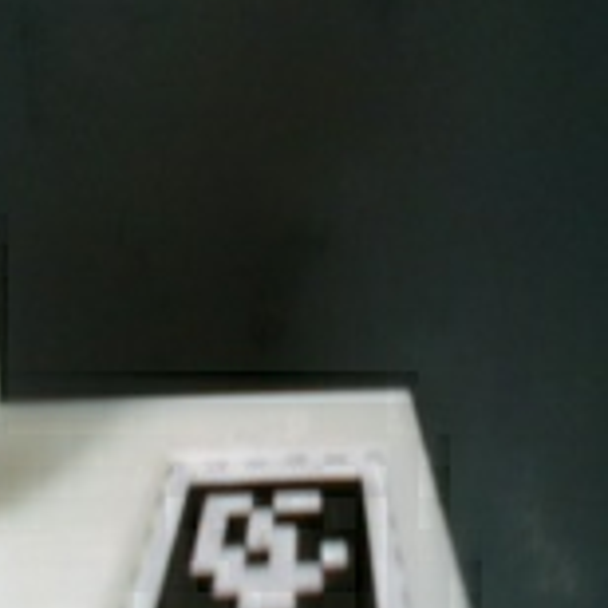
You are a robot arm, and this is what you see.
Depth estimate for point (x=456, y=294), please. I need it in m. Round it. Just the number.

0.13

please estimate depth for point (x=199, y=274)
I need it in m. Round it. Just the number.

0.13

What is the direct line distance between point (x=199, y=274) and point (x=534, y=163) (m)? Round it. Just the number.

0.07

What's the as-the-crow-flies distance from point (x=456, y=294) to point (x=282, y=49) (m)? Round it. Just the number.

0.05

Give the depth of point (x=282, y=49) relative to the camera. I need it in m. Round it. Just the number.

0.12

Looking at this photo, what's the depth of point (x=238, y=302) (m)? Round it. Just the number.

0.13

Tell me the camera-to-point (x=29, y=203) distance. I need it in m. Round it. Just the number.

0.13

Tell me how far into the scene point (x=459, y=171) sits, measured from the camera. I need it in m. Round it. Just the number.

0.13

